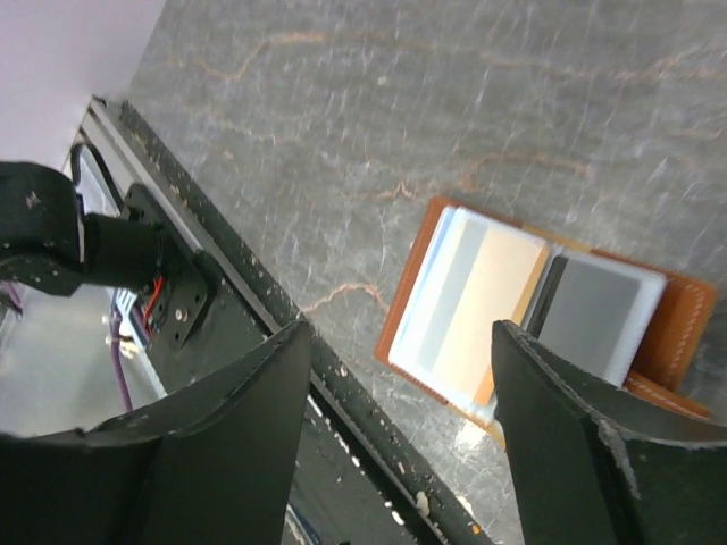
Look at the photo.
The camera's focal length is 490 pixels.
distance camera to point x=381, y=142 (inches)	13
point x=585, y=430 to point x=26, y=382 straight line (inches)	29
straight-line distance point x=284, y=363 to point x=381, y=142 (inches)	9
